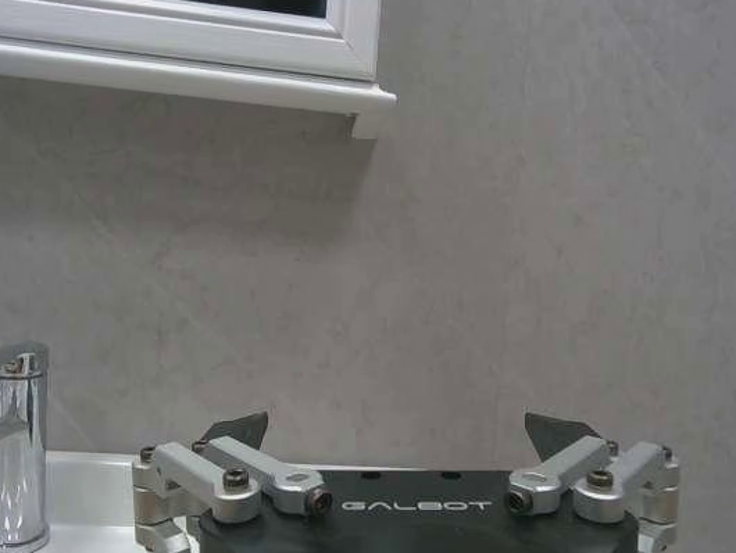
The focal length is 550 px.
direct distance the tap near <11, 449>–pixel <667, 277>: 71.2 centimeters.
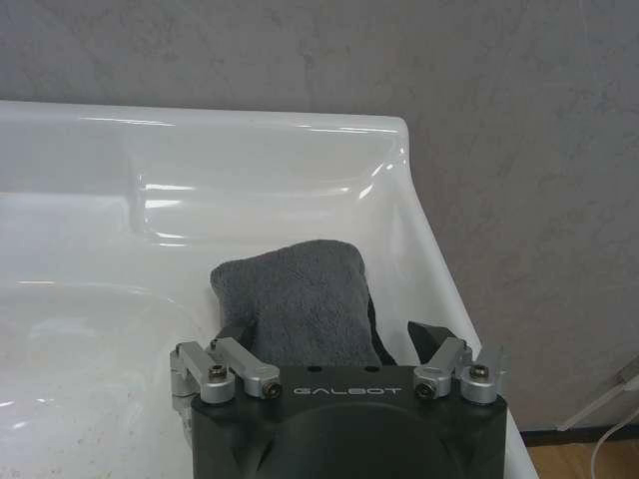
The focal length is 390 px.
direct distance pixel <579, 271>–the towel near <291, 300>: 46.2 centimeters.
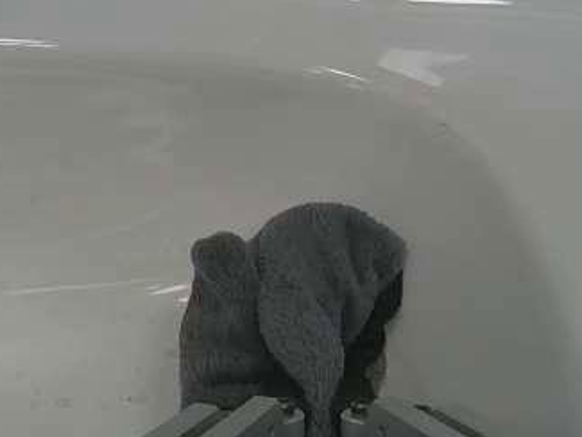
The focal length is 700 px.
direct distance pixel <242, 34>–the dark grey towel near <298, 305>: 12.2 centimeters.
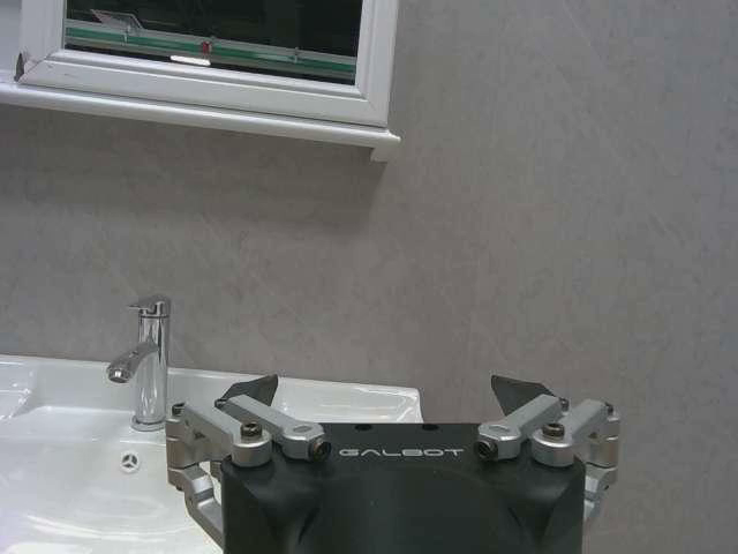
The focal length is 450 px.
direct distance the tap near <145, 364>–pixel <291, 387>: 21.4 centimeters.
